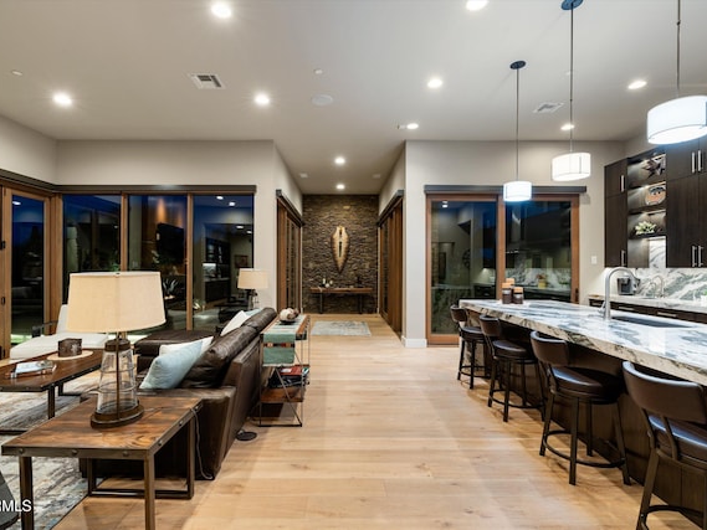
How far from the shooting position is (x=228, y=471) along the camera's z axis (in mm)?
2275

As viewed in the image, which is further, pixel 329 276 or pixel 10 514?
pixel 329 276

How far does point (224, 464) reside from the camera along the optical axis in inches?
92.4

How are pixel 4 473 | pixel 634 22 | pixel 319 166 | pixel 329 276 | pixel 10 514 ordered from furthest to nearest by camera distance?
pixel 329 276 → pixel 319 166 → pixel 634 22 → pixel 4 473 → pixel 10 514

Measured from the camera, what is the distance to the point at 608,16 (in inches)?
117

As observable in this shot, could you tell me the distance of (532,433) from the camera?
290 cm

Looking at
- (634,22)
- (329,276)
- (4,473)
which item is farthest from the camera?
(329,276)

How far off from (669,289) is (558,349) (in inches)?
167

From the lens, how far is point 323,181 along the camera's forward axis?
854 centimetres

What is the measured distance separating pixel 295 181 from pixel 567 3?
6.37m

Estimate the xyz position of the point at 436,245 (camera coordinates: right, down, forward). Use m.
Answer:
(1.41, -0.34, 5.93)

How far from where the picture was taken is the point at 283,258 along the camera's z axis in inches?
266

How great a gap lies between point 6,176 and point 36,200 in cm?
75

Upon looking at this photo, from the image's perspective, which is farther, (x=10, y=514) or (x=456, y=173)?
(x=456, y=173)

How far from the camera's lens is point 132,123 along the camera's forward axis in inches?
194

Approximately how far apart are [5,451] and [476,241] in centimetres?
600

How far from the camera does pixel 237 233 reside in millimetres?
5831

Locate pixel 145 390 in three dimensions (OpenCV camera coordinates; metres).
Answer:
(-1.36, 0.82, 2.19)

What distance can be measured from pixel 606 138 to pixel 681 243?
2144 millimetres

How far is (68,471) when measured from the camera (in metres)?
2.22

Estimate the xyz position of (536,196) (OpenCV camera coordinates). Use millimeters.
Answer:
(3029, -1141, 5836)

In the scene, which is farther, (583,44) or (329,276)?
(329,276)

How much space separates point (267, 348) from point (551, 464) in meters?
2.25
